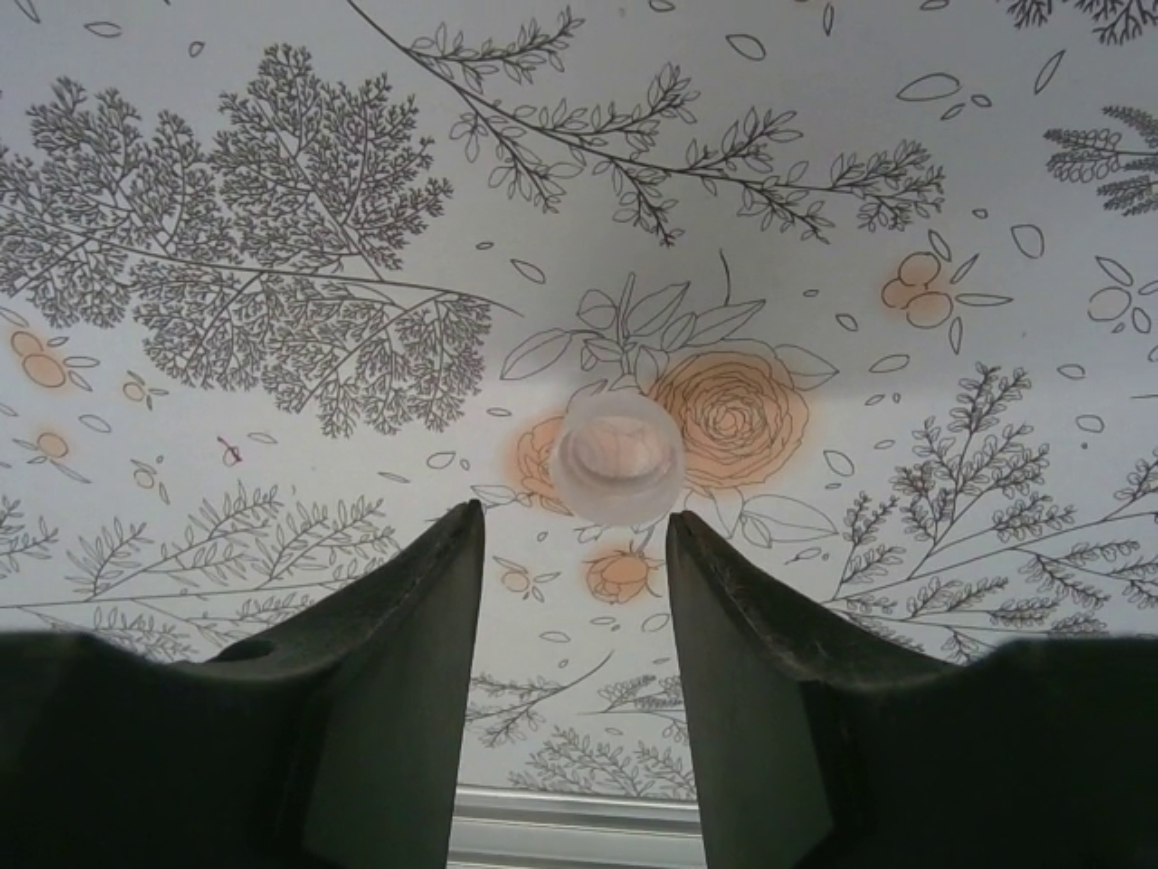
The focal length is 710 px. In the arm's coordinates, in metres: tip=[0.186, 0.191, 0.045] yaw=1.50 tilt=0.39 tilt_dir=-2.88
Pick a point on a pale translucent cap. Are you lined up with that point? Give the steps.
Pale translucent cap: pixel (617, 460)
Spot straight below the gripper: (595, 440)
Offset right in the picture: about 0.005 m
Offset up in the picture: about -0.006 m
Picture right, in the arm's axes = (cos(yaw), sin(yaw)) = (cos(1.50), sin(1.50)) = (0.071, 0.997)
Picture up, in the arm's axes = (-sin(yaw), cos(yaw)) = (-0.997, 0.071)
Move = offset right * picture right + offset up * picture up = 0.005 * (0.071, 0.997) + (-0.006) * (-0.997, 0.071) = (0.006, 0.005) m
Target = tip + move = (0.186, 0.191) + (0.006, 0.005) = (0.192, 0.196) m
Length of the move = sqrt(0.006^2 + 0.005^2) = 0.008 m
Lined up (within 0.02 m)? 0.008 < 0.02, so yes
